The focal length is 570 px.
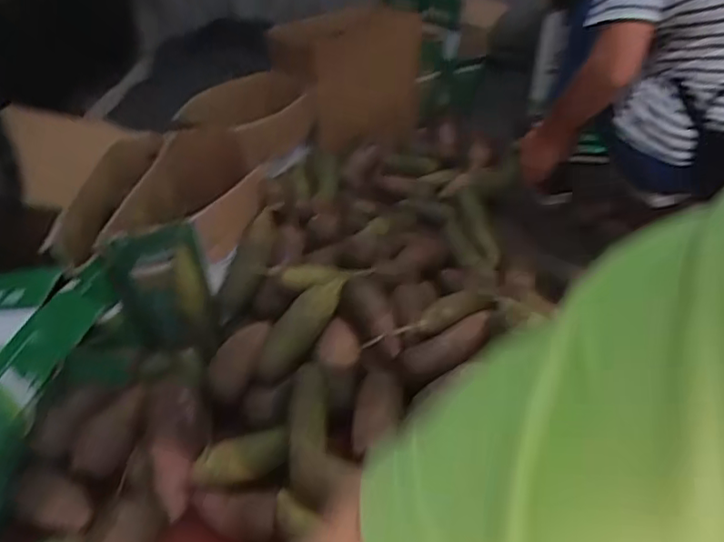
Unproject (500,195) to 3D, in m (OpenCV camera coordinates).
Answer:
(0.327, -0.177, 1.347)

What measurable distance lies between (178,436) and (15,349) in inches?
9.03

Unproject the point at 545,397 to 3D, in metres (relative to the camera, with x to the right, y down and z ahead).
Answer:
(0.043, 0.030, 0.133)

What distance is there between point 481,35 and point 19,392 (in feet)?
5.45

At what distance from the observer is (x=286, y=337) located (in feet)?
2.84

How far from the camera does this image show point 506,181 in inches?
51.91

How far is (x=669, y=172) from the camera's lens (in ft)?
3.34

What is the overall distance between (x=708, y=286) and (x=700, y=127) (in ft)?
3.19

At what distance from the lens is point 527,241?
4.599 ft

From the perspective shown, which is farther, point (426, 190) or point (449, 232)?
point (426, 190)

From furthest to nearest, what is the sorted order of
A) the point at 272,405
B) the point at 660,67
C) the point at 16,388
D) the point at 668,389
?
the point at 660,67 > the point at 272,405 > the point at 16,388 > the point at 668,389

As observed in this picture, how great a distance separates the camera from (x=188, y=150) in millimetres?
1170

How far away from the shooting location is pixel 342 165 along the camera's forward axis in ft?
4.52

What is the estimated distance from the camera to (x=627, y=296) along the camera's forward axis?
0.14m

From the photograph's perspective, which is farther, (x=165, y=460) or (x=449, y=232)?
(x=449, y=232)

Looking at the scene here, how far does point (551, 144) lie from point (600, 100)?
0.552ft

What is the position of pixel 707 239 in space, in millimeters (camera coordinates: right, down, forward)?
(85, -8, 141)

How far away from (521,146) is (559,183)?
0.14 m

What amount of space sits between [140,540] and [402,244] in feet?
2.21

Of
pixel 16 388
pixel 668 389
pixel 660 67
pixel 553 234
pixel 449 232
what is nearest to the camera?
pixel 668 389

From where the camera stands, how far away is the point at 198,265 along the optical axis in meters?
0.90

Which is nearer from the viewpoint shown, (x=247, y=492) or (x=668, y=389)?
(x=668, y=389)

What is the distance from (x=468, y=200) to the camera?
135.3 centimetres
